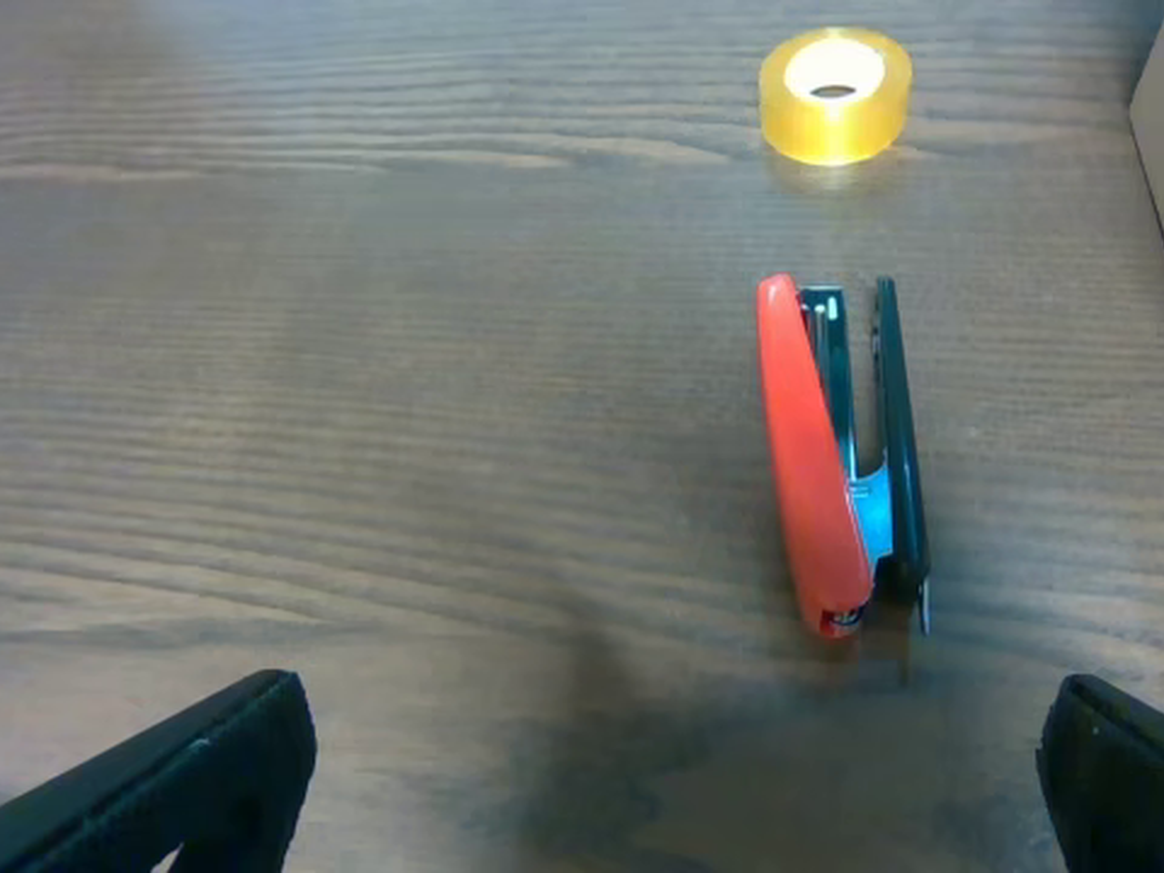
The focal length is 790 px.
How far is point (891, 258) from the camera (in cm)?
25.2
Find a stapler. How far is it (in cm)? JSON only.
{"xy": [854, 541], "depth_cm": 17.7}
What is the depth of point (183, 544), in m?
0.23
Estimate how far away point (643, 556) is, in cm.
20.7
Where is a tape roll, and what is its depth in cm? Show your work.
Pixel: (840, 71)
Edge pixels: (760, 95), (908, 95)
Span in the image = 908 − 760 = 148 px
Real span ≈ 5.0 cm
Distance from the camera = focal length × real span ÷ span in the image = 790 × 5.0 ÷ 148 = 26.7 cm
